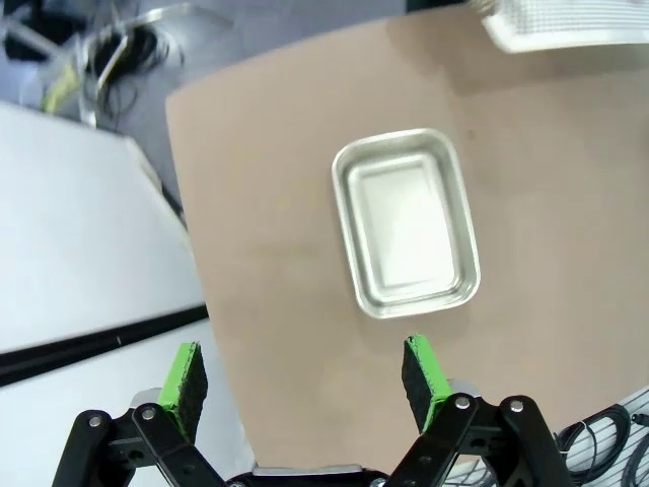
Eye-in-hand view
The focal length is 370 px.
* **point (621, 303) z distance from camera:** 37 centimeters.
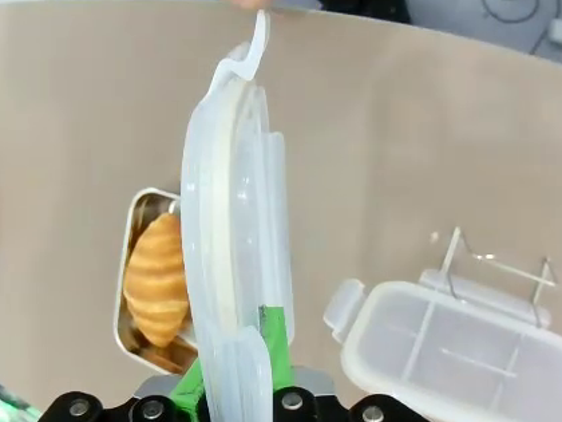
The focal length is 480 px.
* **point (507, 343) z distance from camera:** 34 centimeters.
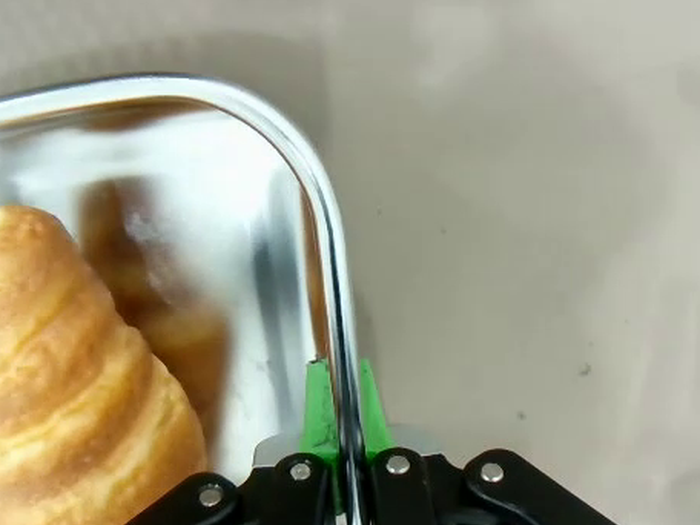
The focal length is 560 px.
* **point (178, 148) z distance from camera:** 15 centimeters.
